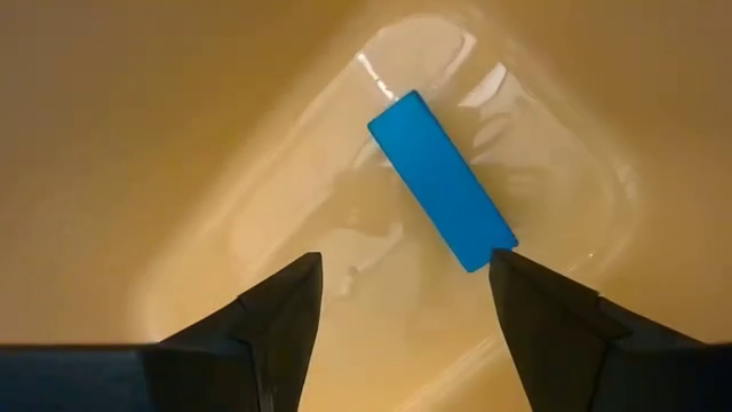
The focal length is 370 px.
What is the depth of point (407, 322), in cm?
17.1
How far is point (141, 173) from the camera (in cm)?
12.4
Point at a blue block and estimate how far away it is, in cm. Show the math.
Pixel: (432, 169)
Edge pixels: (418, 200), (468, 165)
Span in the image = sqrt((468 - 418)^2 + (200 - 165)^2) = 61 px
Actual span: about 2.2 cm
Distance from the camera = focal length * actual span / span in the image = 370 * 2.2 / 61 = 13.3 cm
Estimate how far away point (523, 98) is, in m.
0.144
